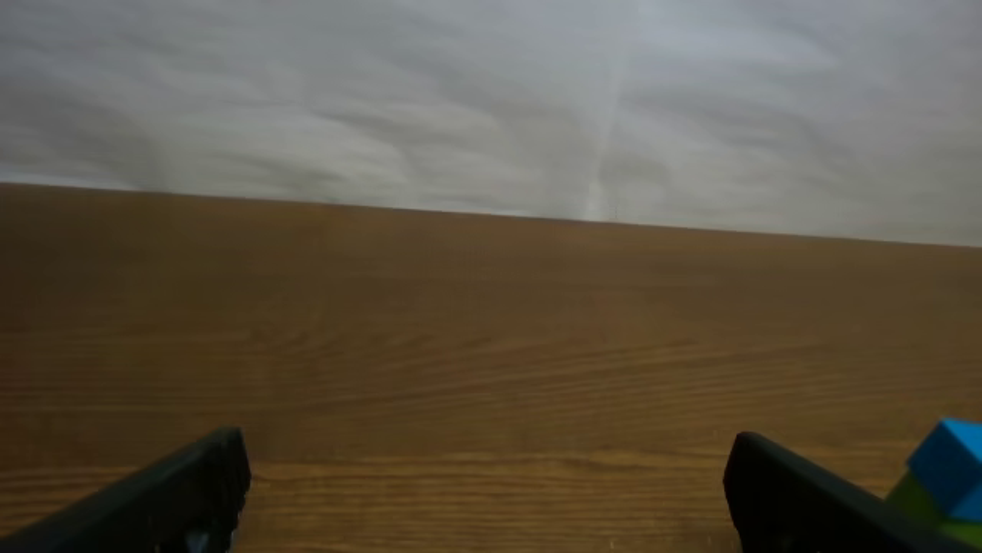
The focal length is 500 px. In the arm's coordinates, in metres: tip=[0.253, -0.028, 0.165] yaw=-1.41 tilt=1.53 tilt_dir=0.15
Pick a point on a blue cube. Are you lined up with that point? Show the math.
Blue cube: pixel (955, 460)
Going straight down, the gripper lands: below the image
Offset right in the image ≈ 0.202 m
Offset up in the image ≈ 0.079 m
Image right, in the arm's axes = (cos(yaw), sin(yaw)) = (cos(-1.41), sin(-1.41)) = (0.160, -0.987)
Image up, in the arm's axes = (-sin(yaw), cos(yaw)) = (0.987, 0.160)
Move = offset right · image right + offset up · image up = 0.202 · (0.160, -0.987) + 0.079 · (0.987, 0.160) = (0.110, -0.187) m
Target = tip + move = (0.253, -0.028) + (0.110, -0.187) = (0.363, -0.215) m
Length of the move = √(0.110² + (-0.187)²) = 0.217 m
Lined up (within 0.02 m)? 0.217 ≥ 0.02, so no
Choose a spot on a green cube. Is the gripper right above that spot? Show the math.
Green cube: pixel (925, 501)
Going straight down, the gripper lands: below the image
Offset right in the image ≈ 0.202 m
Offset up in the image ≈ 0.077 m
Image right, in the arm's axes = (cos(yaw), sin(yaw)) = (cos(-1.41), sin(-1.41)) = (0.160, -0.987)
Image up, in the arm's axes = (-sin(yaw), cos(yaw)) = (0.987, 0.160)
Move = offset right · image right + offset up · image up = 0.202 · (0.160, -0.987) + 0.077 · (0.987, 0.160) = (0.108, -0.187) m
Target = tip + move = (0.253, -0.028) + (0.108, -0.187) = (0.361, -0.215) m
Length of the move = √(0.108² + (-0.187)²) = 0.216 m
Lined up (within 0.02 m)? 0.216 ≥ 0.02, so no
